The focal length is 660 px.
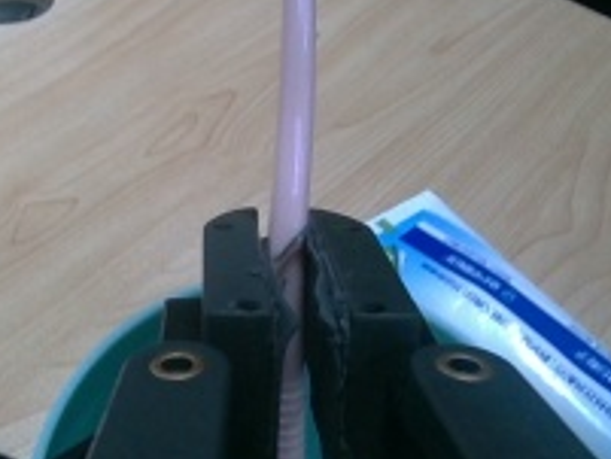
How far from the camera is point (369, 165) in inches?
11.82

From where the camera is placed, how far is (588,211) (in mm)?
307

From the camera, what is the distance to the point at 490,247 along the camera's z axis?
258 mm

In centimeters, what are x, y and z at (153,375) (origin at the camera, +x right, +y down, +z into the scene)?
(-1.7, 1.6, 7.2)

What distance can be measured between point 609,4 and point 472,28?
208mm

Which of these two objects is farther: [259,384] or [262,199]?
[262,199]

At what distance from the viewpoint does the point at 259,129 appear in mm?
303

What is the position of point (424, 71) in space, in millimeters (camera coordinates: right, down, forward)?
(60, -81, 354)

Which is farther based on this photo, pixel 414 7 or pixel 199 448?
pixel 414 7

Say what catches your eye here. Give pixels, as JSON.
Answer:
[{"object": "pink toothbrush", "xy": [290, 110]}, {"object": "teal cup", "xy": [86, 414]}]

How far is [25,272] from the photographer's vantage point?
23.1cm

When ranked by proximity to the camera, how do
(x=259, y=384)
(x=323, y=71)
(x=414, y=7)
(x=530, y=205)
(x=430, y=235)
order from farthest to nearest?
1. (x=414, y=7)
2. (x=323, y=71)
3. (x=530, y=205)
4. (x=430, y=235)
5. (x=259, y=384)

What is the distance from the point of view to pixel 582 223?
0.30 metres

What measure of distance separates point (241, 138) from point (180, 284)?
0.279ft

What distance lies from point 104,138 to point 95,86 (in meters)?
0.04

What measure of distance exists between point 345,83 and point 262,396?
0.27m

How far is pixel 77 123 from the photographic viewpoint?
0.28 m

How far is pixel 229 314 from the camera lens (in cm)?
8.0
